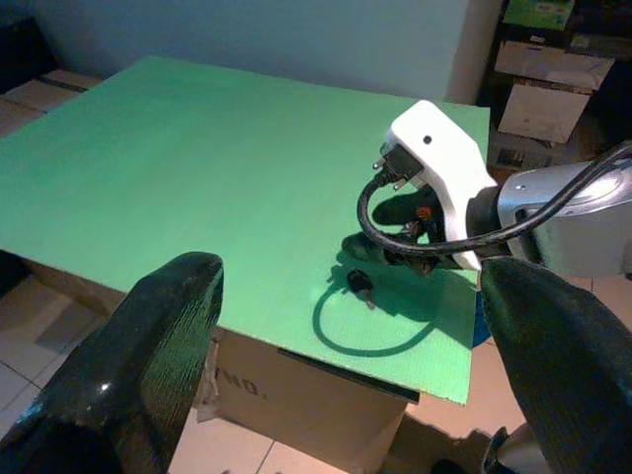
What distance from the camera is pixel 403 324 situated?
342 millimetres

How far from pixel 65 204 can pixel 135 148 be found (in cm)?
11.5

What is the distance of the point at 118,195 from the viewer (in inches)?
17.41

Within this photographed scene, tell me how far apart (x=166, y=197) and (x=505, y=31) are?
28.11 inches

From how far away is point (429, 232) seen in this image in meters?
0.271

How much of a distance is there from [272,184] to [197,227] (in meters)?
0.100

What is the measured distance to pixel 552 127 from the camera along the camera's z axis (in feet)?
2.836

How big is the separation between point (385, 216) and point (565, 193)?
13.9 cm

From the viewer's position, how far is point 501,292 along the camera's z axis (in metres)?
0.092

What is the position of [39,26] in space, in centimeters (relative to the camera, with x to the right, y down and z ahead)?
(-58.1, -44.6, 83.2)

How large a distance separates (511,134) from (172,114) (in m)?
0.756

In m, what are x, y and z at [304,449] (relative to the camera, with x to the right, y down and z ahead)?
(-0.026, 0.390, 0.745)

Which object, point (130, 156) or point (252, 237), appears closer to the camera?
point (252, 237)

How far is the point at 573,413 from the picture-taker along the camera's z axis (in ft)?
0.219

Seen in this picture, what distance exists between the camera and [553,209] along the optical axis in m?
0.198

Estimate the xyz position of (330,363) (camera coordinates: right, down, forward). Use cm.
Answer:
(0.9, 10.0, 32.3)

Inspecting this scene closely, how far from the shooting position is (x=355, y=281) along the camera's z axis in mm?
366

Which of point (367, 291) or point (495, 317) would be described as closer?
point (495, 317)

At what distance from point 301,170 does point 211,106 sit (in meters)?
0.201

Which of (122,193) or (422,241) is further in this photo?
(122,193)

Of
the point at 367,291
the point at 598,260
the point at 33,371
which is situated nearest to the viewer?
the point at 598,260

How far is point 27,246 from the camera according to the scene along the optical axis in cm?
38.8

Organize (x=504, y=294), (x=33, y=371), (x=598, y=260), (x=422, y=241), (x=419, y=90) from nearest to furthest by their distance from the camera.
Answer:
(x=504, y=294)
(x=598, y=260)
(x=422, y=241)
(x=419, y=90)
(x=33, y=371)
